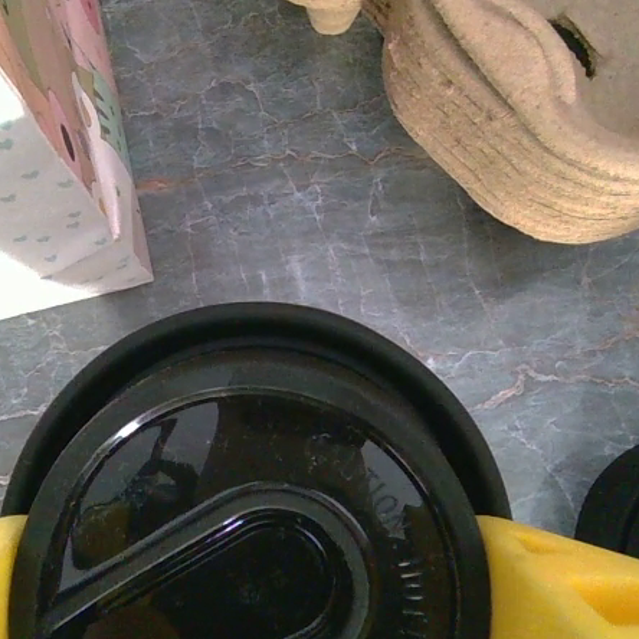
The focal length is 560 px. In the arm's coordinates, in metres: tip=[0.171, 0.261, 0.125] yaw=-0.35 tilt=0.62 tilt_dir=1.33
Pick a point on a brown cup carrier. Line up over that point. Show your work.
Brown cup carrier: at (559, 102)
Where the gripper would land: (255, 546)
Gap right in the picture ≈ 0.069 m
Gap up in the picture ≈ 0.096 m
Picture right, in the arm's axes = (cos(yaw), sin(yaw)) = (cos(-0.35), sin(-0.35)) = (0.939, -0.343)
Picture up, in the arm's axes = (-sin(yaw), cos(yaw)) = (0.343, 0.939)
Move = gap right * picture right + gap up * picture up = 0.069 * (0.939, -0.343) + 0.096 * (0.343, 0.939) = (0.098, 0.066) m
Target = tip + move = (0.171, 0.261) + (0.098, 0.066) = (0.269, 0.327) m
Length of the move = sqrt(0.098^2 + 0.066^2) = 0.118 m
Lined up before the move (within 0.02 m)? 0.118 >= 0.02, so no
